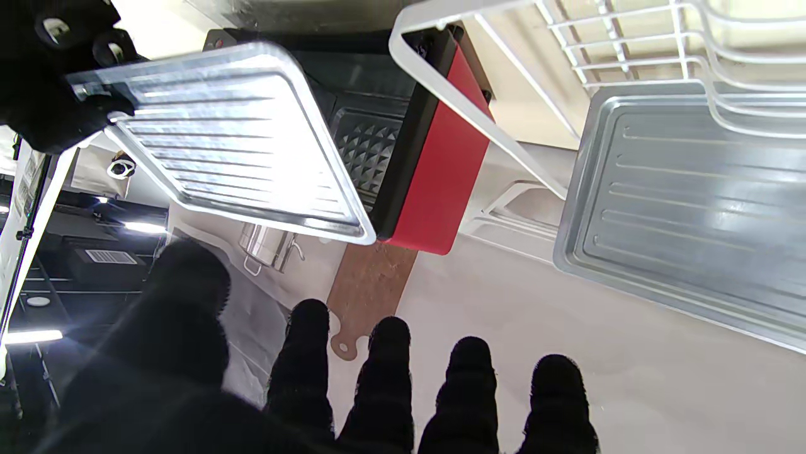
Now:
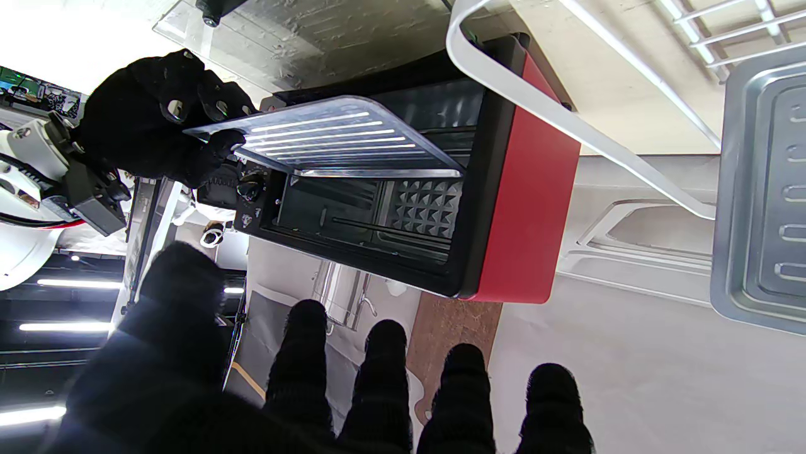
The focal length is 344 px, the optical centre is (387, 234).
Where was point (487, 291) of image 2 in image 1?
[401, 239]
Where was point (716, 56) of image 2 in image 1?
[589, 78]
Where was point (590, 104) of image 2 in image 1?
[503, 95]
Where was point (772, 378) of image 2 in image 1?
[594, 321]
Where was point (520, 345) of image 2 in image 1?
[426, 292]
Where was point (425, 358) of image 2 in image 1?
[344, 298]
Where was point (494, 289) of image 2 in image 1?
[407, 239]
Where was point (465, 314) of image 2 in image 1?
[384, 263]
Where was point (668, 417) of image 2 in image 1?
[524, 348]
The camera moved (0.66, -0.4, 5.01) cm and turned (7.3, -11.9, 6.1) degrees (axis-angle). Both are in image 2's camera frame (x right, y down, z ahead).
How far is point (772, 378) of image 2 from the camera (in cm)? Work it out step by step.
Same point in image 1: (594, 321)
Lens distortion: too large to triangulate
Depth ≈ 32.6 cm
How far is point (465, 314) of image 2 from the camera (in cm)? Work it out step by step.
Same point in image 1: (384, 263)
Lens distortion: small
Corrected for the turn = (384, 263) rotated by (-7.3, 11.9, -6.1) degrees = (463, 305)
Disparity in y = 305 − 314 = -9 px, too small to triangulate
Depth ≈ 54.5 cm
